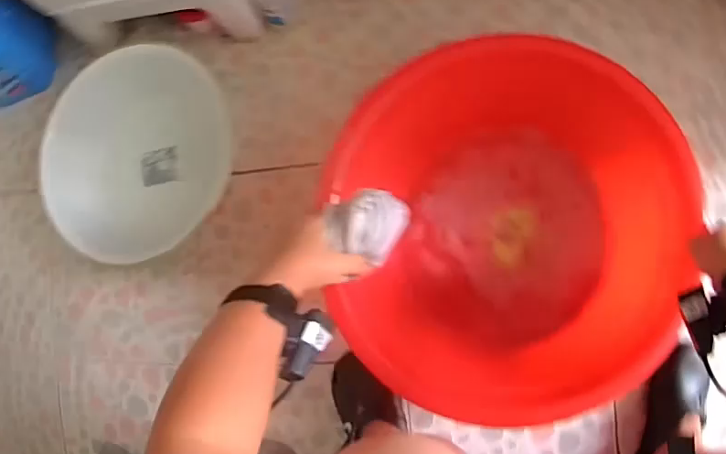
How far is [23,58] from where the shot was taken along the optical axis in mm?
852

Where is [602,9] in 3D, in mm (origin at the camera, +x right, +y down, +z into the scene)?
(411, -357, 838)

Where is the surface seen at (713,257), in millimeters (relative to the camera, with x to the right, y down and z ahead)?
(375, 50, 523)

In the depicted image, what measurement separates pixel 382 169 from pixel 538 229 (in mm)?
247

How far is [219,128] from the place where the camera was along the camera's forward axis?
76.7cm

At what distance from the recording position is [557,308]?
0.778m

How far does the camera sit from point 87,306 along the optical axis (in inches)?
34.60

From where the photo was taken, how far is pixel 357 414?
0.766 m

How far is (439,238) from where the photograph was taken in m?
0.812

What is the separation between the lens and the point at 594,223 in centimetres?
77.6

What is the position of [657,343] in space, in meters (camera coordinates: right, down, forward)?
(0.353, 0.157, 0.611)

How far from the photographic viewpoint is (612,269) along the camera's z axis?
0.720m

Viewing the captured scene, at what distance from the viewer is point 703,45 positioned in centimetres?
79.7
